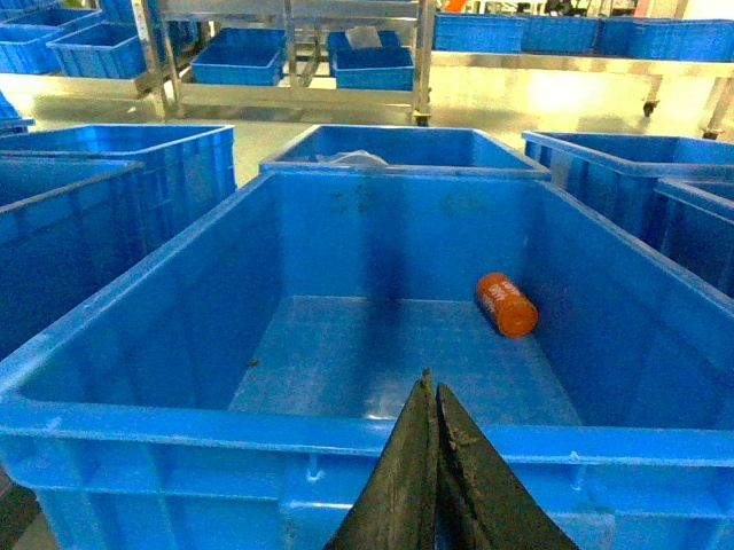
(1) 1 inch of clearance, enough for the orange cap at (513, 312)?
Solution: No.
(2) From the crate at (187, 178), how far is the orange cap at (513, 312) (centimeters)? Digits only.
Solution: 56.2
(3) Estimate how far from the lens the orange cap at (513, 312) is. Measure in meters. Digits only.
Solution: 0.493
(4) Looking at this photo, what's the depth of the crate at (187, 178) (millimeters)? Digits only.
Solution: 751
